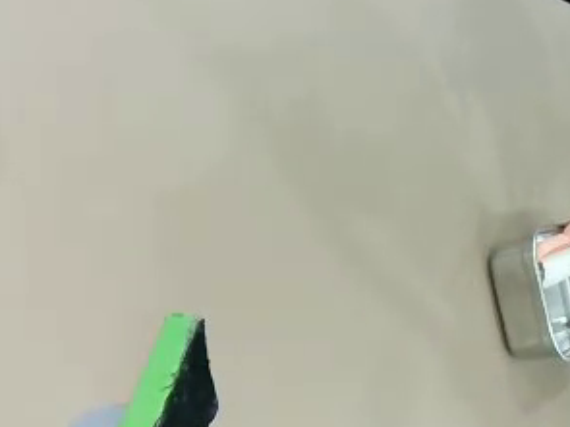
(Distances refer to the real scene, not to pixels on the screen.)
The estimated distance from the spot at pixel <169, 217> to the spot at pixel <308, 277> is 115 mm.
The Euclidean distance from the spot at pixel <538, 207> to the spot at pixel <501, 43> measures 201 mm.
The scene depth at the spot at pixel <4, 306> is 329 mm.
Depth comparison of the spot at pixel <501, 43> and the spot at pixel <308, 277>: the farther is the spot at pixel <501, 43>.
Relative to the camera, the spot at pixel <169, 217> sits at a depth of 410 mm.
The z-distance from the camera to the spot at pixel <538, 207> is 742 mm.
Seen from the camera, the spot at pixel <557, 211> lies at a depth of 778 mm.
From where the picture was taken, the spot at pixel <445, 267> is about 593 mm away.
